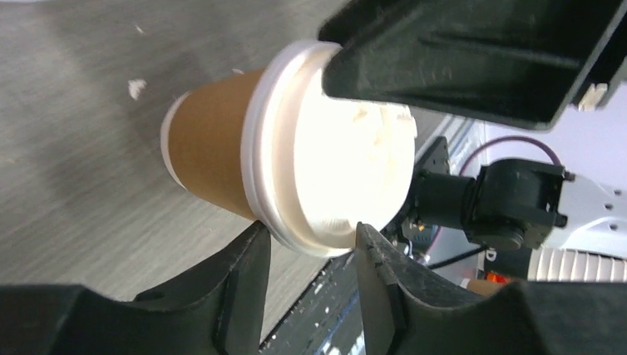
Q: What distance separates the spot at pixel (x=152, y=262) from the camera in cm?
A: Depth: 18.9 cm.
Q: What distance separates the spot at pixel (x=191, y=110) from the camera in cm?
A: Depth: 17.0 cm.
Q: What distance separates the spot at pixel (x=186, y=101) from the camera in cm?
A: Depth: 18.0 cm.
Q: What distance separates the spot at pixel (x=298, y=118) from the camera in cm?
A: Depth: 12.2 cm.
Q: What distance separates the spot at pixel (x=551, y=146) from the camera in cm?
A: Depth: 61.3 cm.
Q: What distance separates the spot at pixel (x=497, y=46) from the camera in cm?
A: Depth: 11.7 cm.
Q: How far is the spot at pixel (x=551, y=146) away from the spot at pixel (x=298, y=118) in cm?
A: ~64.5 cm
